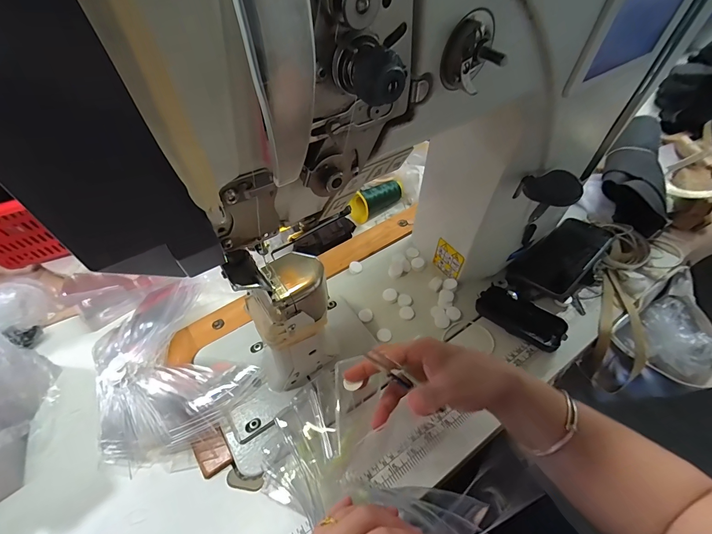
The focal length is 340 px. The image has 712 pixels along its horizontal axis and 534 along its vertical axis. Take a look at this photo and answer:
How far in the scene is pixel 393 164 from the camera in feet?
0.816

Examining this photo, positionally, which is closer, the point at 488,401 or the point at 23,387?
the point at 488,401

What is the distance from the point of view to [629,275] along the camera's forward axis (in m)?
0.495

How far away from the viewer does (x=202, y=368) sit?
422 mm

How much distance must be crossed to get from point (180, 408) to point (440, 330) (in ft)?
1.103

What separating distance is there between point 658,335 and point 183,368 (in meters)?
0.627

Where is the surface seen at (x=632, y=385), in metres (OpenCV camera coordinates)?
(0.387, 0.166, 0.480)

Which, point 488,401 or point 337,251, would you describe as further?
point 337,251

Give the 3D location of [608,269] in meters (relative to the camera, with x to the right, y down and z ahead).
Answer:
(0.382, 0.004, 0.516)

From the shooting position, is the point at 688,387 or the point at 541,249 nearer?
the point at 688,387

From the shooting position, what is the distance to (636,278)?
487 millimetres

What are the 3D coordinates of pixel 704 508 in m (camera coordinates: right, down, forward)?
(0.272, 0.188, 0.267)

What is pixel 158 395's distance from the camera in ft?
1.285

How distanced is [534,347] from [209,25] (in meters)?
0.467

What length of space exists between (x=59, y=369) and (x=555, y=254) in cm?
77.2

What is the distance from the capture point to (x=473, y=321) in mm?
478

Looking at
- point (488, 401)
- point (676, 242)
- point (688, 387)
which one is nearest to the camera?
point (488, 401)

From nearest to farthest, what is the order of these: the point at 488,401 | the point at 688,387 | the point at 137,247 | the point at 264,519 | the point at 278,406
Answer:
the point at 137,247
the point at 488,401
the point at 264,519
the point at 278,406
the point at 688,387

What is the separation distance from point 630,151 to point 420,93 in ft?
1.913

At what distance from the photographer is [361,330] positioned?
1.524 feet

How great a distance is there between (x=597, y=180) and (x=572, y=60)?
45.2 centimetres

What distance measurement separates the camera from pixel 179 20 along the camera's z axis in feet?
0.382

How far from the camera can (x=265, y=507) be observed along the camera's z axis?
0.343 meters
